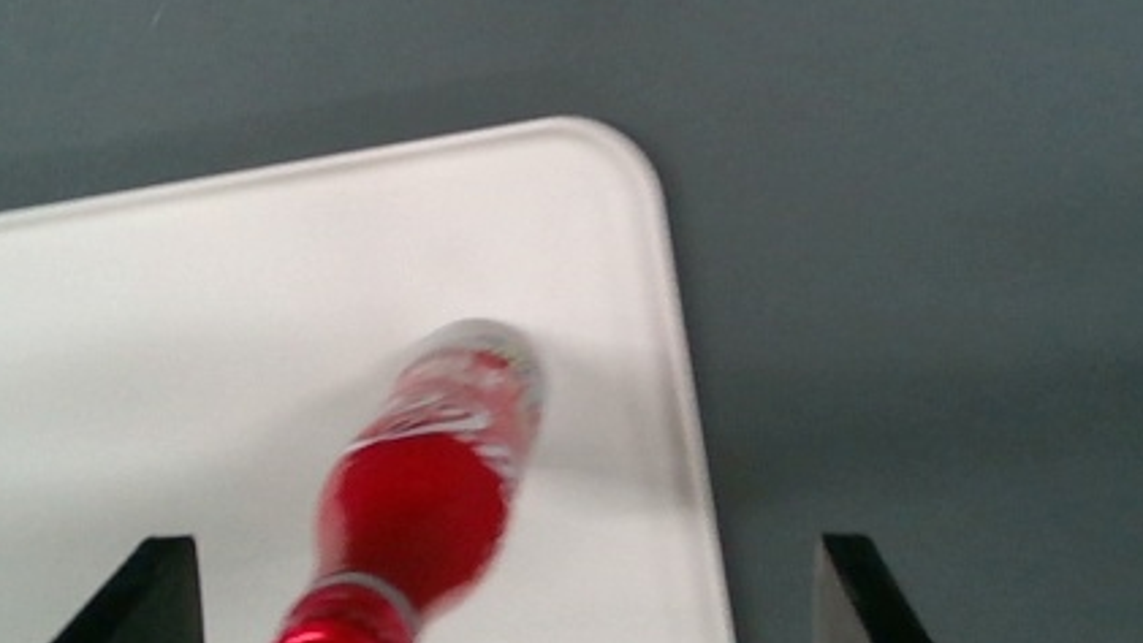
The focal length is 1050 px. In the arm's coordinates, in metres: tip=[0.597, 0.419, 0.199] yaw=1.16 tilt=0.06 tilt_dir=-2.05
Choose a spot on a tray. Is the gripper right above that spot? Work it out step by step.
Tray: at (12, 386)
Going straight down, the gripper lands at: (569, 297)
Offset right in the picture ≈ -0.184 m
Offset up in the picture ≈ -0.030 m
Picture right, in the arm's axes = (cos(yaw), sin(yaw)) = (cos(1.16), sin(1.16)) = (0.399, 0.917)
Picture up, in the arm's axes = (-sin(yaw), cos(yaw)) = (-0.917, 0.399)
Move = offset right × picture right + offset up × picture up = -0.184 × (0.399, 0.917) + (-0.030) × (-0.917, 0.399) = (-0.046, -0.181) m
New position = tip + move = (0.597, 0.419) + (-0.046, -0.181) = (0.551, 0.238) m
Distance to move = √((-0.046)² + (-0.181)²) = 0.187 m
Lined up (within 0.02 m)? 0.187 ≥ 0.02, so no
